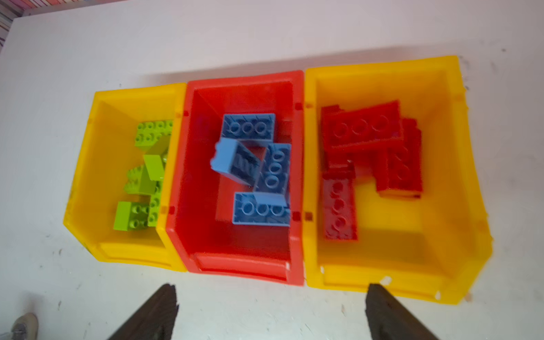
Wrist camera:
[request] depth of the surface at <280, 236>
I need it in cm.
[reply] 25.4 cm.
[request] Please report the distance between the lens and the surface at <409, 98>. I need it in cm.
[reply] 21.5 cm.
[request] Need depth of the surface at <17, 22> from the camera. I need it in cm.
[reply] 47.9 cm.
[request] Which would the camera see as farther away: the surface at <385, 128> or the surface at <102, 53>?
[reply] The surface at <102, 53>.
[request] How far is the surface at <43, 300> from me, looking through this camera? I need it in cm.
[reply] 31.1 cm.
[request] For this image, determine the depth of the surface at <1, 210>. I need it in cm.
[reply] 36.6 cm.
